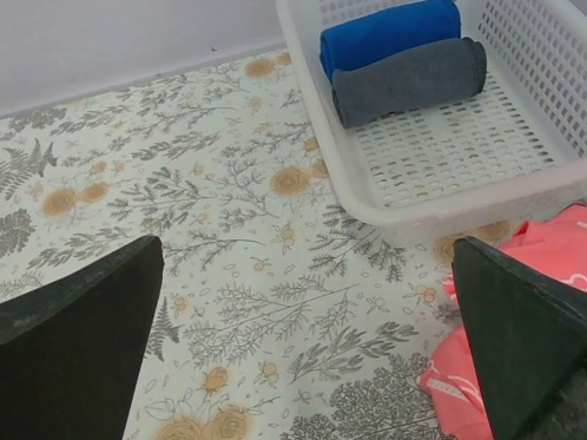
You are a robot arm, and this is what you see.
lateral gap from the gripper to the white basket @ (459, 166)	15 centimeters to the right
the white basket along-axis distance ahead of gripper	26 centimeters
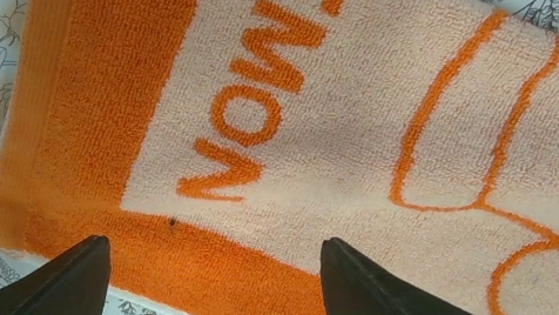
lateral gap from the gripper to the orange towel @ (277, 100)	2 centimeters to the right
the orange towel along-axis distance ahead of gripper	7 centimeters
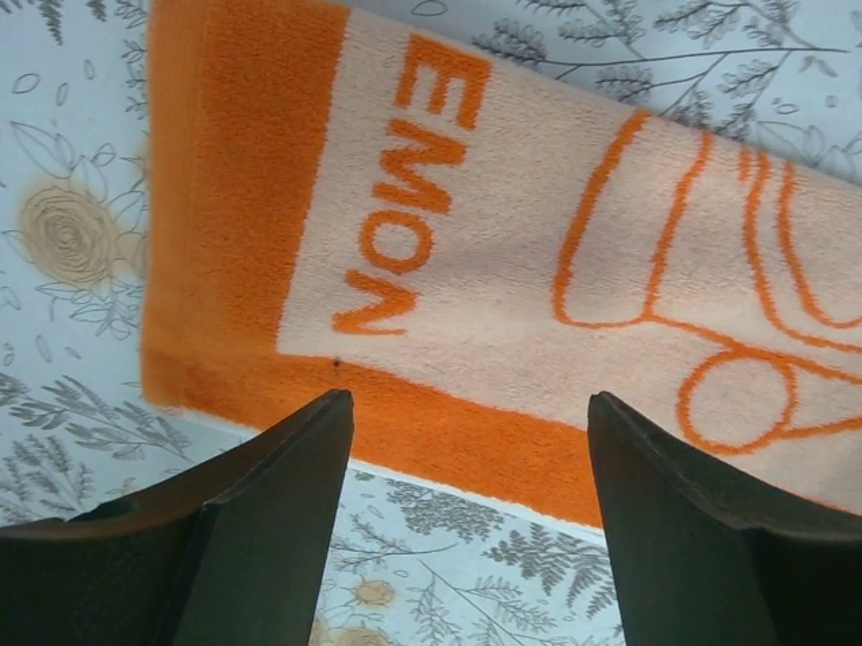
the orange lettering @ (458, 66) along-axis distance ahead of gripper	10 centimeters
